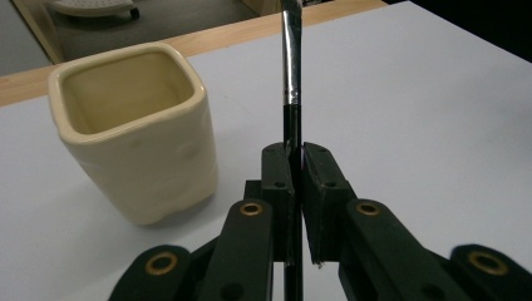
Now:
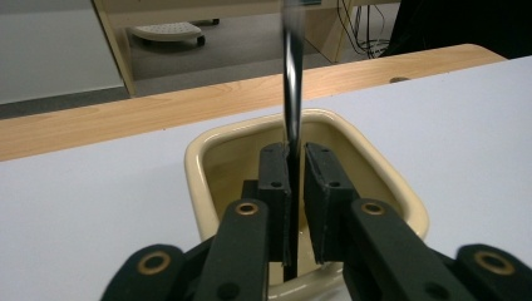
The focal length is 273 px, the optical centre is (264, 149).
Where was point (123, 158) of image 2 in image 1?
[34, 115]
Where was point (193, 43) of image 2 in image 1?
[127, 16]
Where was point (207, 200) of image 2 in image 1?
[59, 102]
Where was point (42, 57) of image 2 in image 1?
out of view
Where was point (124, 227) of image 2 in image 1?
[39, 166]
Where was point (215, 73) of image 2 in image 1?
hidden
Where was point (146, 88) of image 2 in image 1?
hidden
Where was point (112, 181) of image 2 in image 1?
[25, 134]
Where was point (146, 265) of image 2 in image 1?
on the gripper
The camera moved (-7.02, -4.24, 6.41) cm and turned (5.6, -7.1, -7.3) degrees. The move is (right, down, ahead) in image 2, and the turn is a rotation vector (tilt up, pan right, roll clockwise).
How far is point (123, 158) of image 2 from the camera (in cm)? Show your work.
Same point in image 1: (34, 115)
Lens distortion: small
With the camera's turn undone = (34, 115) rotated by (-5.6, 7.1, 7.3) degrees = (92, 120)
Shift in y = 120 - 158 = -38 px
Pixels from centre = 120 - 149 = -29 px
Depth = (focal length * move down - pixels from centre * move ahead) / shift = (273 * (-4.24) - (-29) * 6.41) / (-38) = (-1157.52 - (-185.89)) / (-38) = -971.63 / (-38) = 25.6 cm
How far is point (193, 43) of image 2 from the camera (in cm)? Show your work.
Same point in image 1: (127, 16)
Lens distortion: small
With the camera's turn undone = (127, 16) rotated by (-5.6, 7.1, 7.3) degrees = (186, 40)
Shift in x = 186 - 193 = -7 px, too small to triangulate
Estimated depth ≈ 170.8 cm
